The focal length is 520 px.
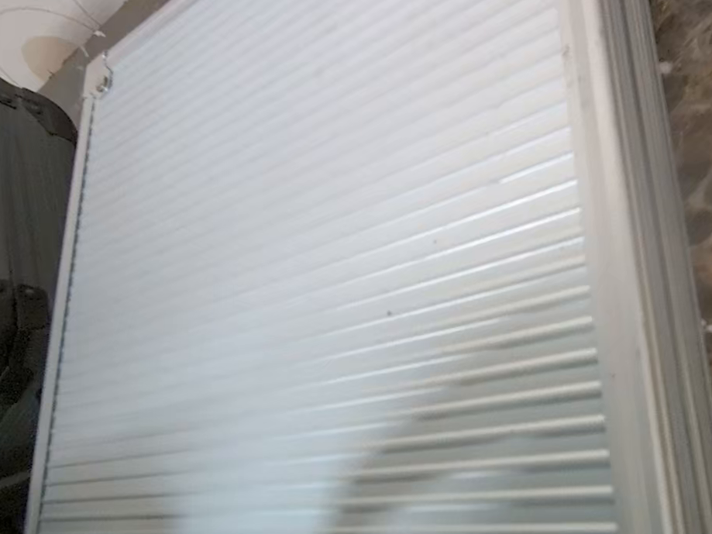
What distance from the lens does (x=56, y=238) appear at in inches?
13.13

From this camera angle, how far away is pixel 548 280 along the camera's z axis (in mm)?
87

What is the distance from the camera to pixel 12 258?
30.5cm

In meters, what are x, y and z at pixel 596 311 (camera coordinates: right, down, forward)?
(0.039, 0.007, 0.079)

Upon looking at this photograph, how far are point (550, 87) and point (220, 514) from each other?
116 millimetres

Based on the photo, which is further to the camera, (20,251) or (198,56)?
(20,251)

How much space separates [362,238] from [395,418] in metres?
0.038

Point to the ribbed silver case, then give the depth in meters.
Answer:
(329,240), 0.127 meters

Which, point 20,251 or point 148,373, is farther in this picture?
point 20,251

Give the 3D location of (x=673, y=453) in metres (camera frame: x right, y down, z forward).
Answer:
(0.047, 0.026, 0.067)

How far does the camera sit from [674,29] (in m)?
0.141

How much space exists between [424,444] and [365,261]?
0.130 feet

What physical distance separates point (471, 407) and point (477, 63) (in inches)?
2.60

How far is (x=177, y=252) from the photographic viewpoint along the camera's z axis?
17.2cm

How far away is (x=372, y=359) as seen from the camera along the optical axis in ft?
0.363

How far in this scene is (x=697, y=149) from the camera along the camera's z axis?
12.8 cm

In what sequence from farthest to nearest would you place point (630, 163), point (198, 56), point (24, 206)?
point (24, 206) → point (198, 56) → point (630, 163)

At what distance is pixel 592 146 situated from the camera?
8.4 centimetres
